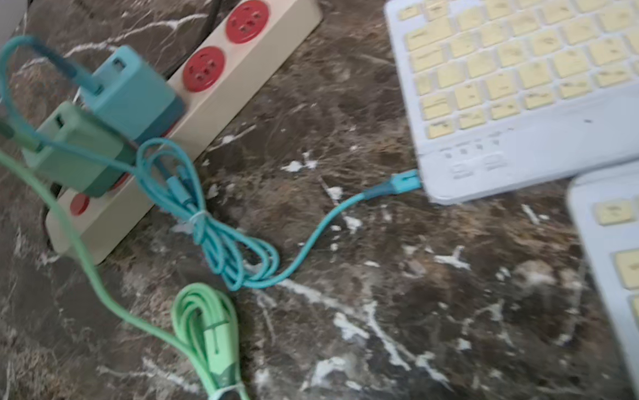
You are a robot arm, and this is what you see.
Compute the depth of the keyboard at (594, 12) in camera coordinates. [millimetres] 198 mm.
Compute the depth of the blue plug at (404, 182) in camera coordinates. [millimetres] 201 mm.
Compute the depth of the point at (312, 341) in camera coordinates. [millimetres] 194 mm.
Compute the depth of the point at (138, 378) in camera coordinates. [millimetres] 227 mm.
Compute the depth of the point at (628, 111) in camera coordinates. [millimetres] 173 mm.
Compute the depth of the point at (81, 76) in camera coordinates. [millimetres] 199 mm.
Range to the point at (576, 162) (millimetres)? 173 mm.
